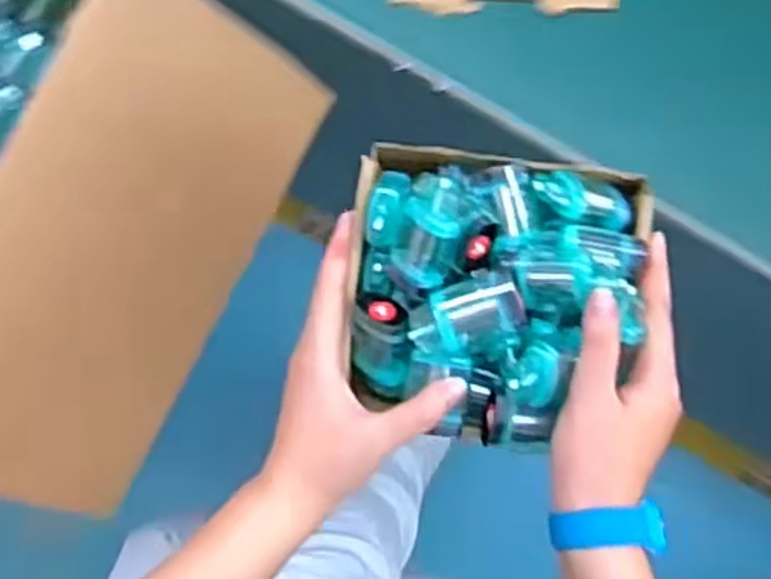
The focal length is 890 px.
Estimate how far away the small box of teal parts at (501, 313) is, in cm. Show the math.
Opposite edges: (351, 298), (642, 298)
Real size ~ 15.4 cm
Apparent size = 642 - 351 = 291 px
Distance from the camera = focal length * real size / apparent size = 890 * 15.4 / 291 = 47.1 cm
